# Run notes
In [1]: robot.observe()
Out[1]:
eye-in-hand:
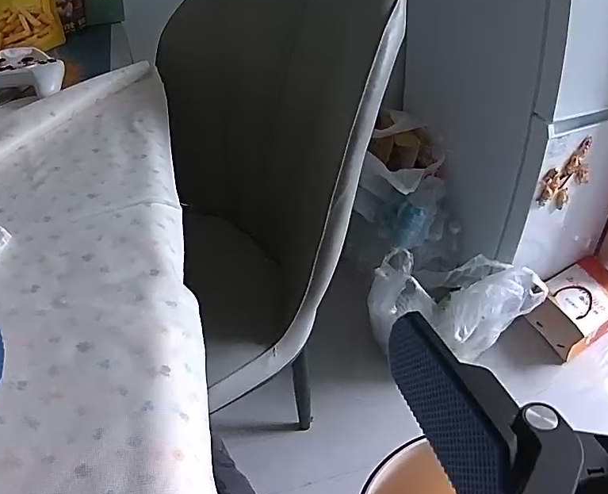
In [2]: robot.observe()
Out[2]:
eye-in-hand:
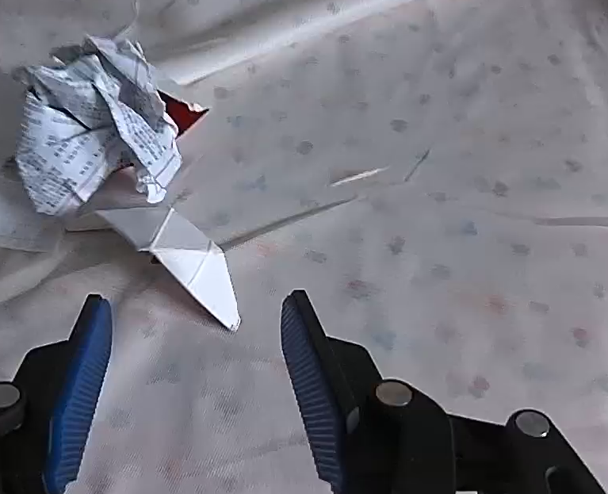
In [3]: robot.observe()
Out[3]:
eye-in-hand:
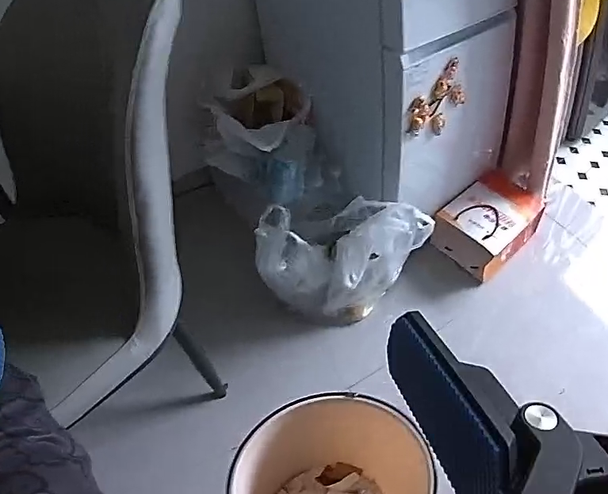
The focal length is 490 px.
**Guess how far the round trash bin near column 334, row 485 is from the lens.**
Its depth is about 71 cm.

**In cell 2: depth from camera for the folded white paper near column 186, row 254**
16 cm, roughly.

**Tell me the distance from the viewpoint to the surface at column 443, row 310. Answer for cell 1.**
About 105 cm from the camera.

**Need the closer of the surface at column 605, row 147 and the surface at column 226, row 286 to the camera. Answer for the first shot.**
the surface at column 226, row 286

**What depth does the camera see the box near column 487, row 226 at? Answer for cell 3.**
Approximately 119 cm.

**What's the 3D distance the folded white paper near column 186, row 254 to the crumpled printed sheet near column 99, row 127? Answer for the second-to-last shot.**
About 5 cm apart.

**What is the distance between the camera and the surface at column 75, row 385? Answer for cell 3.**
Estimated at 58 cm.

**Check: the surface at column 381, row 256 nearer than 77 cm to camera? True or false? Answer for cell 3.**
False

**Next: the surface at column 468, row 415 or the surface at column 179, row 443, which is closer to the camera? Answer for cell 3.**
The nearer one is the surface at column 468, row 415.

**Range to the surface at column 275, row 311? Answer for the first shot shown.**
It's 69 cm away.

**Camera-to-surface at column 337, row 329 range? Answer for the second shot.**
Depth: 17 cm.

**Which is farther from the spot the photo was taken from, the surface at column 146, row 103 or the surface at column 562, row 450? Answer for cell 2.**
I'd go with the surface at column 146, row 103.

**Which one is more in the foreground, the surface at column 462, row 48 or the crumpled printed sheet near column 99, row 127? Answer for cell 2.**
That would be the crumpled printed sheet near column 99, row 127.

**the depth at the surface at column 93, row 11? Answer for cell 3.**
57 cm, roughly.

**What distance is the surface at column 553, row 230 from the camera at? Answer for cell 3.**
130 cm, roughly.

